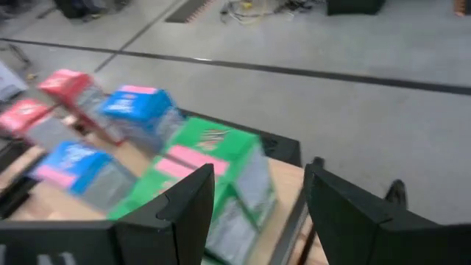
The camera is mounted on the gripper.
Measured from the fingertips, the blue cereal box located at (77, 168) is 183 mm away.
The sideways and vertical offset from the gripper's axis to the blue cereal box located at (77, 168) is 153 mm to the left and 46 mm down.
